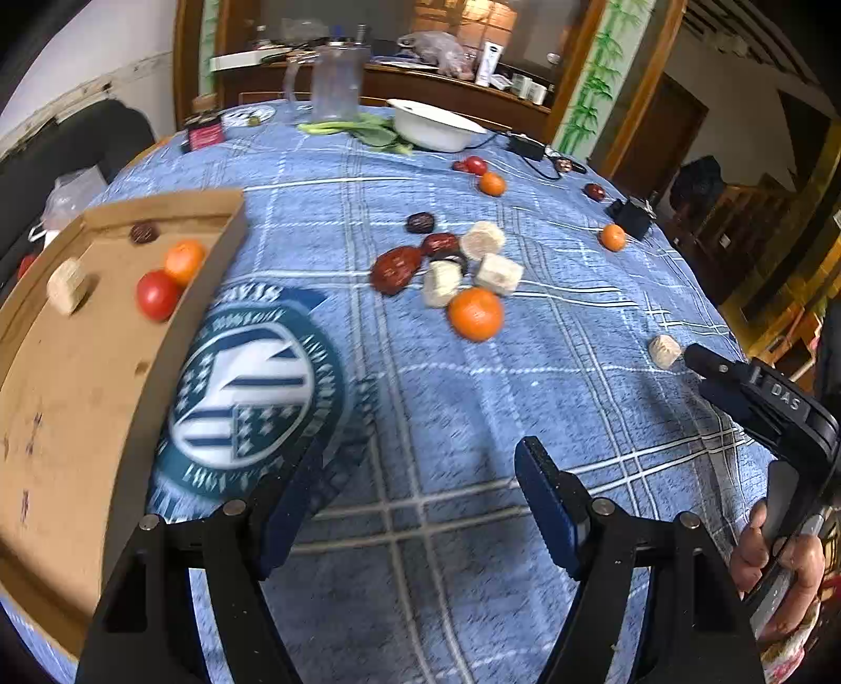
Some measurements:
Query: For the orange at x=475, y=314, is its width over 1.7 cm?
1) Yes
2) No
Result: 1
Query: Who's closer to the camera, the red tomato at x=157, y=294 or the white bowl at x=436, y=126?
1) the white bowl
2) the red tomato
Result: 2
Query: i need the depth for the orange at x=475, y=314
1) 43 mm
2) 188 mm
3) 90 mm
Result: 2
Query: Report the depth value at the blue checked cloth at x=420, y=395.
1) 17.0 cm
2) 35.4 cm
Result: 1
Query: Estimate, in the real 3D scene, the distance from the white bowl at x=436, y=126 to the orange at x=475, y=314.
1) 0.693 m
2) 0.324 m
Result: 2
